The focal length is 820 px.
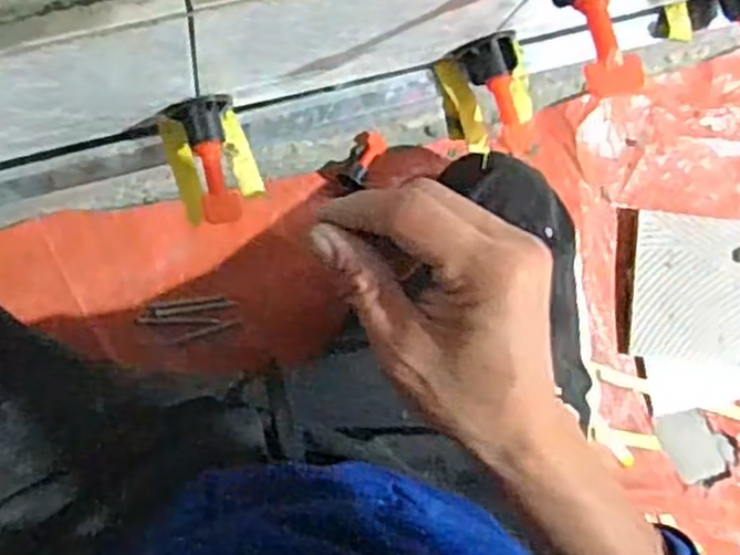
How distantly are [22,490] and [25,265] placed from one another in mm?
315

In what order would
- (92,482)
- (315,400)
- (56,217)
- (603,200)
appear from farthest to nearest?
(603,200) > (56,217) > (315,400) > (92,482)

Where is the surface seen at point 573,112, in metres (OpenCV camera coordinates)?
(0.212, -0.174, 0.858)

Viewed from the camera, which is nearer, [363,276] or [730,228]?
[363,276]

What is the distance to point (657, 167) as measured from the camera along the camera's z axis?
0.88 meters

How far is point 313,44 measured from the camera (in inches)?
13.38

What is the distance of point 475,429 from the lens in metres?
0.33

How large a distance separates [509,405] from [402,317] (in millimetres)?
52

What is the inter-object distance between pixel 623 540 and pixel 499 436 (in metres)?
0.07

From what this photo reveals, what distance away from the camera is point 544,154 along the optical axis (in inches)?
33.88

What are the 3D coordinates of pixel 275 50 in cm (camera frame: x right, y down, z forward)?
(-4.0, -9.6, 33.8)

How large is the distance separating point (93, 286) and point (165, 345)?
0.296 ft

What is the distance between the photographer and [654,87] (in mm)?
879

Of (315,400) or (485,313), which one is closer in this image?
(485,313)

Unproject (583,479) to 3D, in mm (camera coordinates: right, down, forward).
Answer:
(86, 81, 345)

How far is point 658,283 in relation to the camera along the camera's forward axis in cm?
86.1

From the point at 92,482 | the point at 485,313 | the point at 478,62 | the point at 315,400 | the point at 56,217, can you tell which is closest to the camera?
the point at 485,313

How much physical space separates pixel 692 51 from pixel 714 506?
1.559ft

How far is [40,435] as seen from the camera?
1.746 ft

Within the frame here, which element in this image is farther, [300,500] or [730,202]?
[730,202]

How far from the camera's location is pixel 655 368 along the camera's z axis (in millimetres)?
870

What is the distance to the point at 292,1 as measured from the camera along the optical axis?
0.28 m

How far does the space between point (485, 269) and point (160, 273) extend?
1.807 feet
